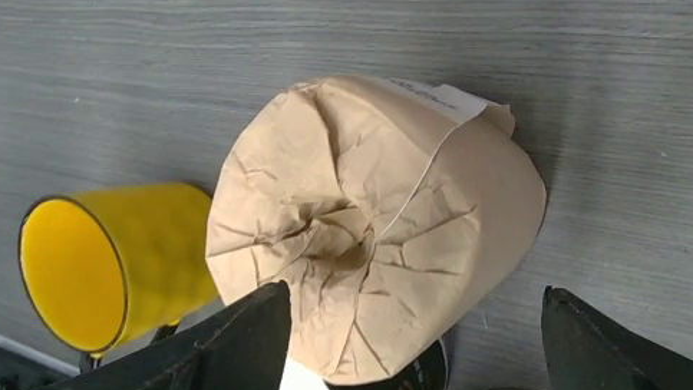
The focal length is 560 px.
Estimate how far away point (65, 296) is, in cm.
32.7
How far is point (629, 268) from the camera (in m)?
0.26
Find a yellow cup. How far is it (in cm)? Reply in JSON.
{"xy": [86, 283], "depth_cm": 33.8}
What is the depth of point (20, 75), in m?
0.41
